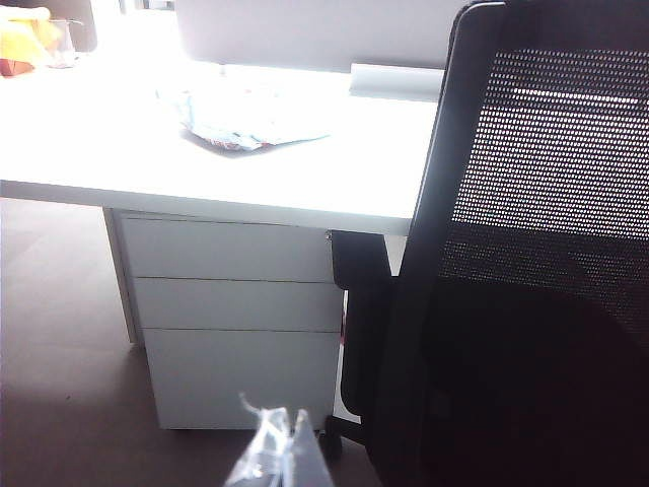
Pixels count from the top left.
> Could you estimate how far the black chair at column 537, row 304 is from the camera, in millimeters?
I'd say 492 mm.
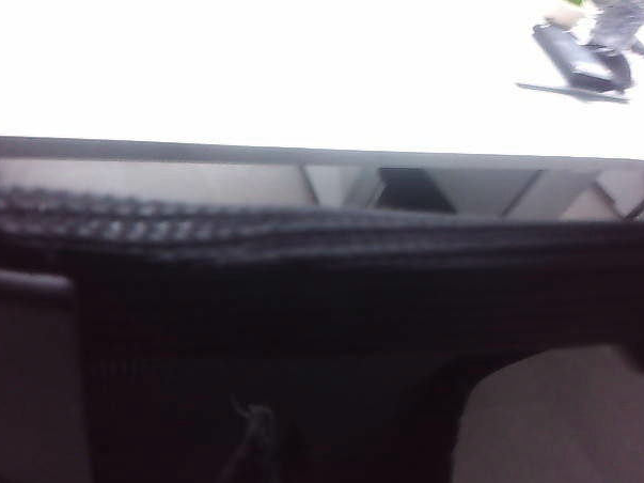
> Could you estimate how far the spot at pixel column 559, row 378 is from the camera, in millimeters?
I'd say 1387 mm.
